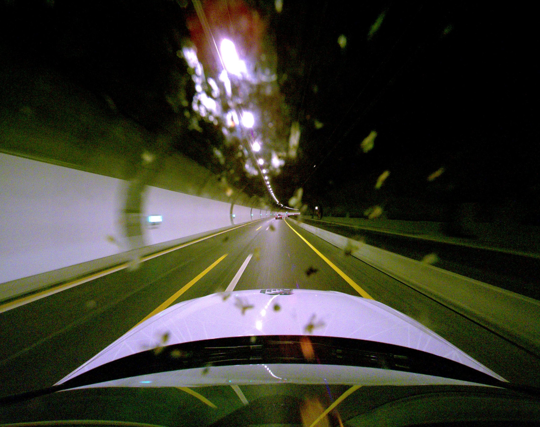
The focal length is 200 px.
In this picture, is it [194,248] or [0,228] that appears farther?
[194,248]

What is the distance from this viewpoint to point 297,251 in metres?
8.13

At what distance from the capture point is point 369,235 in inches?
541

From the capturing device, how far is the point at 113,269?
5.78 metres

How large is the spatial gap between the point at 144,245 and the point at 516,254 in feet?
49.1

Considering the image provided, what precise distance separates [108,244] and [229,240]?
564 centimetres

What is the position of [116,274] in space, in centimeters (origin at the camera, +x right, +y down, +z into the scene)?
(-420, 164, 542)

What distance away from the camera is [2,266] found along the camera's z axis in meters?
4.74

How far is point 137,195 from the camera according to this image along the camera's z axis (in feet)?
31.3

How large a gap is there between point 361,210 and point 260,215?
47464 millimetres

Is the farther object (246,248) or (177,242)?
(177,242)

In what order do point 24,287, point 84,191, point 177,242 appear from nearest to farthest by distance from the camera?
point 24,287
point 84,191
point 177,242

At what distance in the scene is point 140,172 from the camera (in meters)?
9.21

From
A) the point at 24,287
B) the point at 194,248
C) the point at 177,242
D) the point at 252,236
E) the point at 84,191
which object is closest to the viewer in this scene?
the point at 24,287

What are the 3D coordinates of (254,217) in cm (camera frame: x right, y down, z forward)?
(-523, 131, 5341)

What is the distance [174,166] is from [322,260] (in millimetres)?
9539

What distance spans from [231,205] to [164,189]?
1712cm

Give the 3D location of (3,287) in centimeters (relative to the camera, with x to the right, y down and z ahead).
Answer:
(-585, 161, 437)

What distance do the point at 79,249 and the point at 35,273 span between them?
138cm

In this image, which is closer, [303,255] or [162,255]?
[303,255]

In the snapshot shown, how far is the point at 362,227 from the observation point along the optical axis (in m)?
20.3

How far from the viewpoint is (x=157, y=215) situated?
1117 centimetres

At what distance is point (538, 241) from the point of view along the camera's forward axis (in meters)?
7.68
